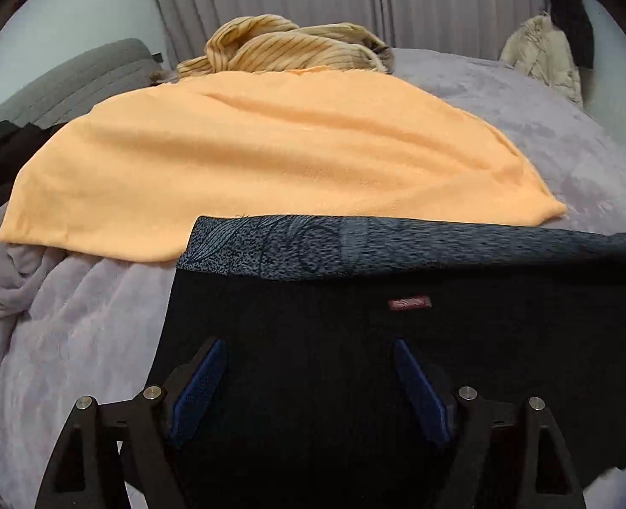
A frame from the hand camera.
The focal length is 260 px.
Query: Let me know the depth of the spot at pixel (436, 320). Give it in cm. Round it. Tell me briefly.
Result: Approximately 12 centimetres.
Query: Report the depth value at the spot at pixel (465, 85). Give it in cm. Round it. Tell me briefly.
Result: Somewhere near 46 centimetres.
Query: From this vantage point, how far off is the spot at pixel (254, 437)? Give it in cm. Round it. Tell me briefly.
Result: Maybe 10 centimetres.
Query: I want to know how far the spot at pixel (377, 144) is from the camera. Give it in cm. Round it. Tell me briefly.
Result: That's 24 centimetres.
Query: Let me know whether the spot at pixel (477, 334) is farther from the camera than 4.5 centimetres. Answer yes or no.
Result: yes
